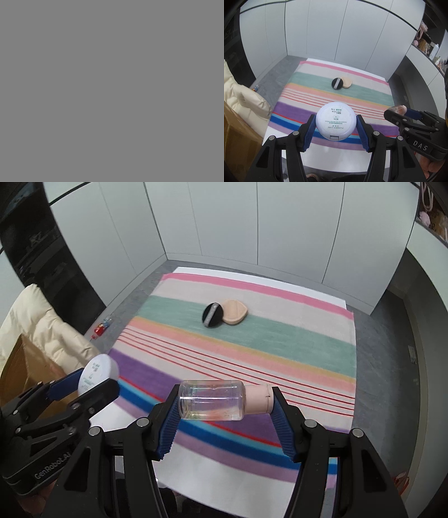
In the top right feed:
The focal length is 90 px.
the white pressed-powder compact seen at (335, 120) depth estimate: 10.8 centimetres
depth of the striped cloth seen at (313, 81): 39.4 centimetres
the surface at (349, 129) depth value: 10.2 centimetres
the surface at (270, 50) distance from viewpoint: 84.1 centimetres
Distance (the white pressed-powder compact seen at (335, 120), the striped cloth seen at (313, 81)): 31.9 centimetres
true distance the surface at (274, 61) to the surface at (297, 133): 143.9 centimetres
